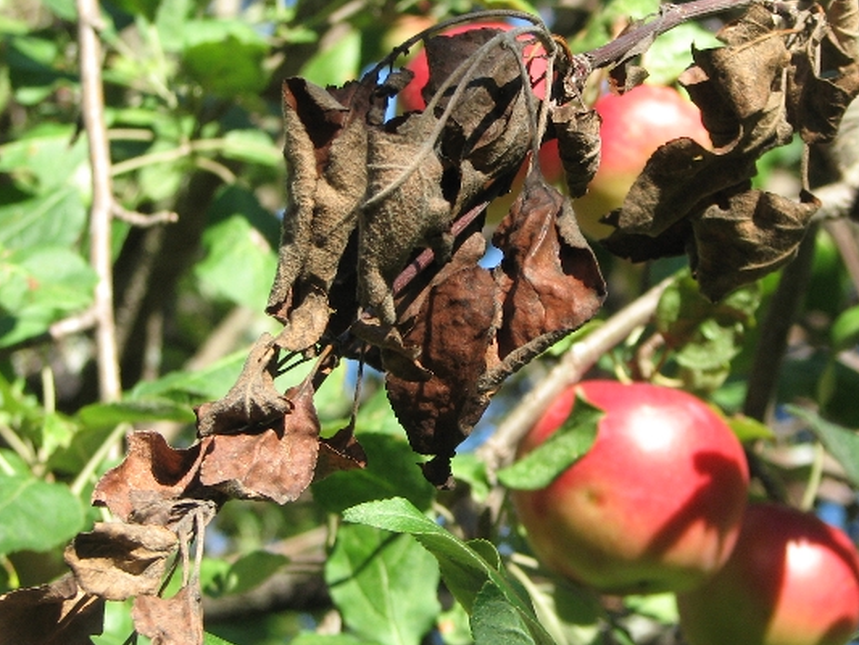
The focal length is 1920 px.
Q1. longest dimension the withered leaf at (319, 200)
Measure in meters.
A1. approximately 0.062 meters

Q2. Checking: how far is the withered leaf at (319, 200) from my camera right now? Measure in meters.
A2. approximately 0.459 meters

